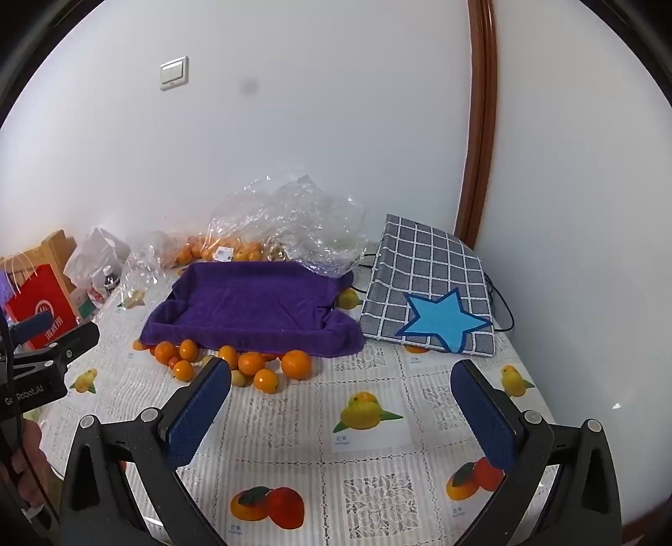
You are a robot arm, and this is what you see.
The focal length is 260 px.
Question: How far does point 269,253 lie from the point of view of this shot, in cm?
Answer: 58.2cm

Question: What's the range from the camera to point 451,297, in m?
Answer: 0.465m

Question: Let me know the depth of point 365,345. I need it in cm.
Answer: 40.6cm

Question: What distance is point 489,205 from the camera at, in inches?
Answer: 23.1in

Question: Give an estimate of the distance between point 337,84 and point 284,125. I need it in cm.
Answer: 16.9cm

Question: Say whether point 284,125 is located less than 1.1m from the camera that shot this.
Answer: Yes

